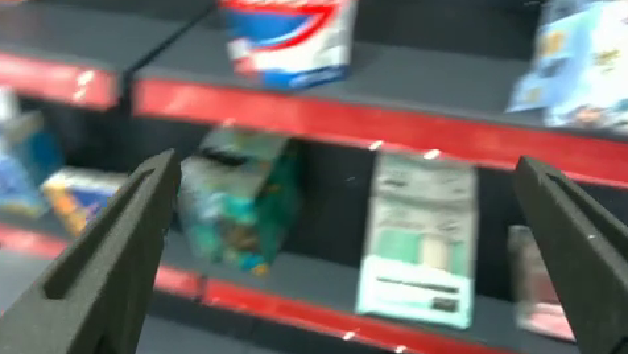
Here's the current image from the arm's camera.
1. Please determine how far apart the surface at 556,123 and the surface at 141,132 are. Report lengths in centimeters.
Approximately 74.5 centimeters.
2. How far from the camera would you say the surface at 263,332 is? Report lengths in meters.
Approximately 1.000 meters.
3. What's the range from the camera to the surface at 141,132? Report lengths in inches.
Approximately 34.5 inches.
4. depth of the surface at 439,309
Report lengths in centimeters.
Approximately 65.6 centimeters.
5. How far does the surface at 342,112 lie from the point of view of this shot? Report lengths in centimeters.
Approximately 44.0 centimeters.
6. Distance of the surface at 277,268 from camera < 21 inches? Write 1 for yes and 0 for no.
0
